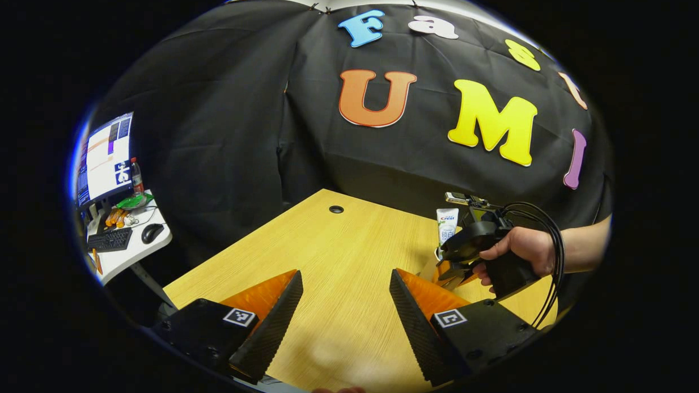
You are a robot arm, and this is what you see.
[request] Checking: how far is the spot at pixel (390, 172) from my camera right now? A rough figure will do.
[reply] It's about 67 cm away.
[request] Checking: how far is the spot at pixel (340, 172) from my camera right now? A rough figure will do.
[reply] It's about 74 cm away.
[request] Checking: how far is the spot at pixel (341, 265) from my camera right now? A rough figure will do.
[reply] It's about 40 cm away.
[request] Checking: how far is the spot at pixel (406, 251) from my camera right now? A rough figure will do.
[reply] It's about 49 cm away.
